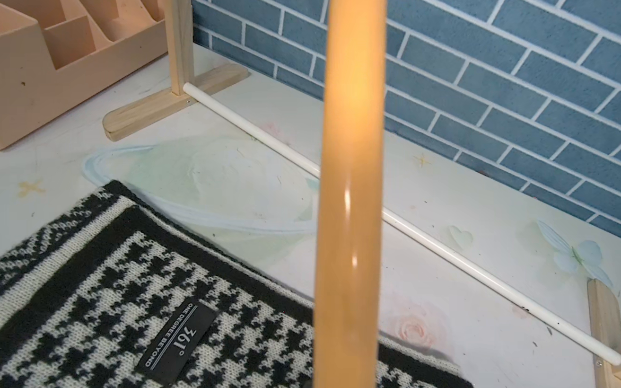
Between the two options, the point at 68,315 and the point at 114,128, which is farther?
the point at 114,128

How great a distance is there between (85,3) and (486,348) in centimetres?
59.9

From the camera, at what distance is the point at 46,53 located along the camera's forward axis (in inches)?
13.47

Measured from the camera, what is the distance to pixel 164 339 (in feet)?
0.76

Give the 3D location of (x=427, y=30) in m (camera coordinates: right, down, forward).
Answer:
(0.166, -0.213, 0.451)

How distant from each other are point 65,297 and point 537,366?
42.8cm

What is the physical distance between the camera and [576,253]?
434mm

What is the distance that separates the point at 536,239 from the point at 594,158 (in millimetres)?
152

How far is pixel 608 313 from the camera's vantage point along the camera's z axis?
0.36 meters

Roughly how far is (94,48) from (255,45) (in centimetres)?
23.5

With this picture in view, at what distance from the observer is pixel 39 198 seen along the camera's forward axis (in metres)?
0.31

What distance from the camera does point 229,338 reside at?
0.24 meters

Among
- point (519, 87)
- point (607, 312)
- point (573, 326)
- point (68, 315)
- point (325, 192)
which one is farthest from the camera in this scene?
point (519, 87)

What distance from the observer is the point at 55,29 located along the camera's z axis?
0.37m

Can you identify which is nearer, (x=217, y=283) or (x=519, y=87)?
(x=217, y=283)

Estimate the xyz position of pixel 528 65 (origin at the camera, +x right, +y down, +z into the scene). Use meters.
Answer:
(0.297, -0.162, 0.423)

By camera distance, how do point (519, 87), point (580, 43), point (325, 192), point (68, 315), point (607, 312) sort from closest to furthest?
point (325, 192), point (68, 315), point (607, 312), point (580, 43), point (519, 87)

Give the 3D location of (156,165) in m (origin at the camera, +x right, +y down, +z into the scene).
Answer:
(-0.170, -0.028, 0.370)

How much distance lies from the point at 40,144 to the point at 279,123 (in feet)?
0.88

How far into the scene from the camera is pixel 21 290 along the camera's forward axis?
0.24 metres

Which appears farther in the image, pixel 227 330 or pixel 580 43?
pixel 580 43

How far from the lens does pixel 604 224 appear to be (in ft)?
1.66

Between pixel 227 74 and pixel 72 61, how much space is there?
18.4 cm
